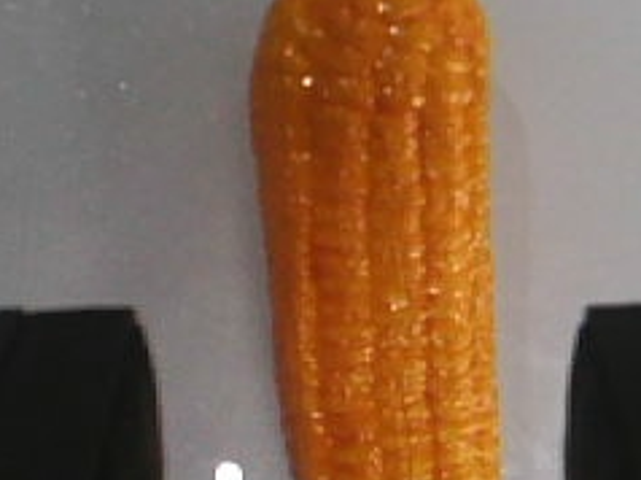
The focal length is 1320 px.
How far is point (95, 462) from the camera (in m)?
0.091
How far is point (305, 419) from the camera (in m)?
0.240
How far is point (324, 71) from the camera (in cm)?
24.1
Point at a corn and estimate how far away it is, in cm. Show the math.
Pixel: (373, 55)
Endpoints: (277, 312), (492, 305)
Size in pixels = sqrt((492 - 277)^2 + (312 - 305)^2) = 215 px
Physical size ≈ 4.0 cm
Depth = focal length * physical size / size in pixels = 1320 * 4.0 / 215 = 24.6 cm
